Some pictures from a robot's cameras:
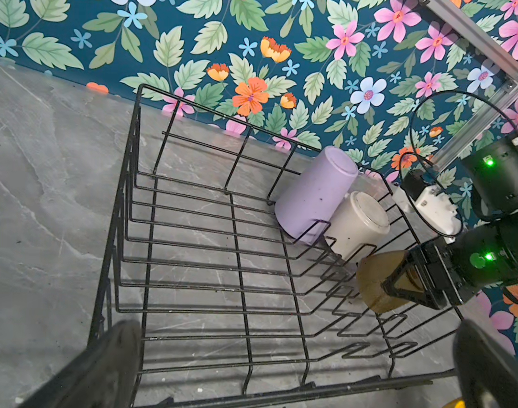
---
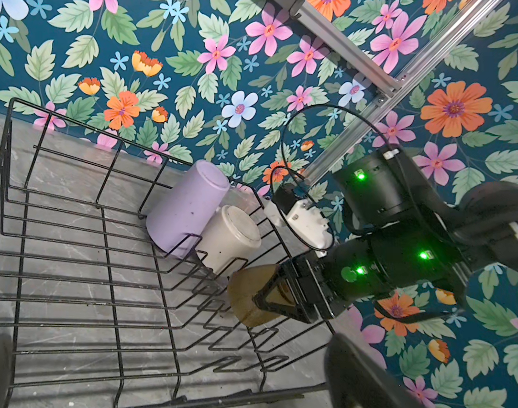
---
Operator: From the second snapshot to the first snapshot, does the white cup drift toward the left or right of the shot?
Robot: right
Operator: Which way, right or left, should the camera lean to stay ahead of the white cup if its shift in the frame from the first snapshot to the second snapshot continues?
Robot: left
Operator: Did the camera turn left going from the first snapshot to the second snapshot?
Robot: no
